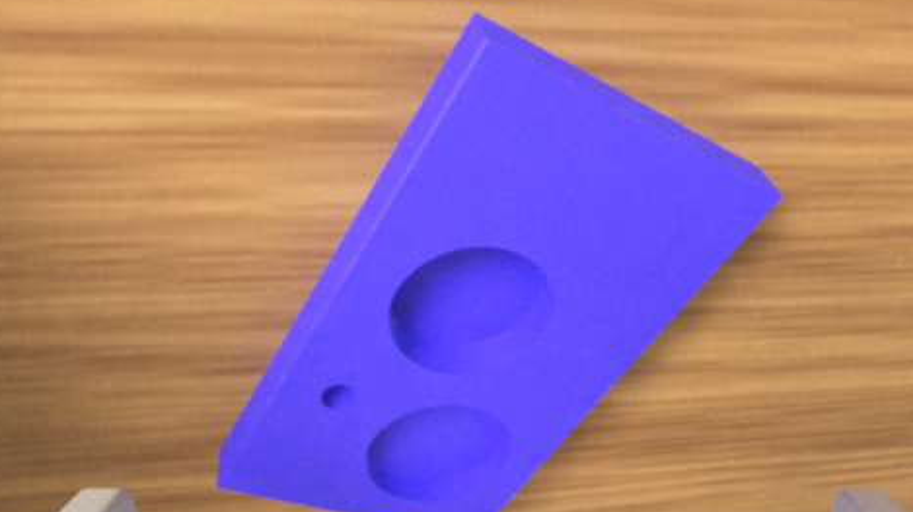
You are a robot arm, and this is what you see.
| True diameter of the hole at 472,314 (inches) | 1.2 |
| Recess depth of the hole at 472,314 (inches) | 0.3 |
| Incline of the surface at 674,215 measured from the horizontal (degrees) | 0 |
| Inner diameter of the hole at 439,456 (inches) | 1.2 |
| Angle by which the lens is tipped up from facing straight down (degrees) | 38 |
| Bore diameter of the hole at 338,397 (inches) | 0.3 |
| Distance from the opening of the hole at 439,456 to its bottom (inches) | 0.2 |
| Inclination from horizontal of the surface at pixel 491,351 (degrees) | 90 |
